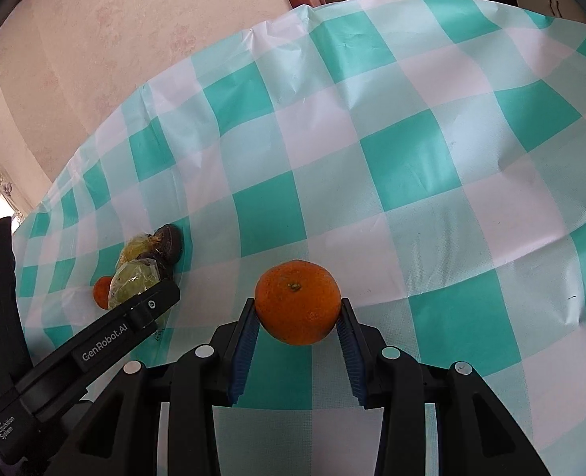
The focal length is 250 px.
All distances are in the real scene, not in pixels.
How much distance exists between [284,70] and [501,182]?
0.614 ft

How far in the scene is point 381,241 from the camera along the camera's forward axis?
147 millimetres

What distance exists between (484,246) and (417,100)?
10.7cm

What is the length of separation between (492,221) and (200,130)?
0.25 m

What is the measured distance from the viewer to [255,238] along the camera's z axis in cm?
19.4

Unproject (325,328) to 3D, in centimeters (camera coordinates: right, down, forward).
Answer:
(1.4, 4.0, 10.4)

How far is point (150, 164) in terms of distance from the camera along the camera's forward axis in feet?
0.74

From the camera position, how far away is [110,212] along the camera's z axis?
0.25 meters

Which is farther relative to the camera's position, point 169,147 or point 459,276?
point 169,147

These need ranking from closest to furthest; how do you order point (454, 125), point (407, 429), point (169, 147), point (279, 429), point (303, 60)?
point (407, 429)
point (279, 429)
point (454, 125)
point (303, 60)
point (169, 147)

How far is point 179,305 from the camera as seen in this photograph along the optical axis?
187 millimetres

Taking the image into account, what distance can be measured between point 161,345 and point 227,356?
0.425 ft

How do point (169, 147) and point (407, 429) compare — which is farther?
point (169, 147)

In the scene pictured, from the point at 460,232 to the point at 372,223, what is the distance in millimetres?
58

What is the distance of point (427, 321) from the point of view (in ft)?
0.37

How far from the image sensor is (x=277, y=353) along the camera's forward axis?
132mm

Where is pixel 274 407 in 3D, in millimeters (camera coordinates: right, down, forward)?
(-11, 91, 109)

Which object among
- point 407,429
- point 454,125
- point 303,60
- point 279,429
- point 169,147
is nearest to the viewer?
point 407,429

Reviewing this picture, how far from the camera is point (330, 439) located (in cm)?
8.8

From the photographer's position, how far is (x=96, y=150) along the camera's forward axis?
0.737ft

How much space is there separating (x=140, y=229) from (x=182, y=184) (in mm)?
83

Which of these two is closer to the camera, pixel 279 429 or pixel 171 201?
pixel 279 429

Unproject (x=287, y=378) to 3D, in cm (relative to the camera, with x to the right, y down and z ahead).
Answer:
(-0.3, 7.7, 11.9)
